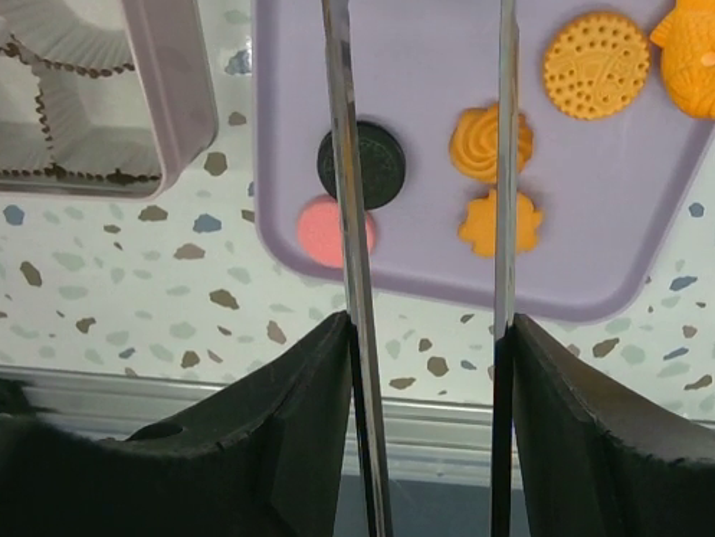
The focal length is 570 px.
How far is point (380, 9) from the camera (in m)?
0.256
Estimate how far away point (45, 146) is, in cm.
28.8
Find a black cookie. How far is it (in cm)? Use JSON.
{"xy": [381, 150], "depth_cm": 28.3}
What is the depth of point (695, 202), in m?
0.305
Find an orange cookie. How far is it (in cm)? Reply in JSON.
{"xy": [599, 62], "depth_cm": 25.2}
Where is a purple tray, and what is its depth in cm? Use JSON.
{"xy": [607, 179], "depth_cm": 29.5}
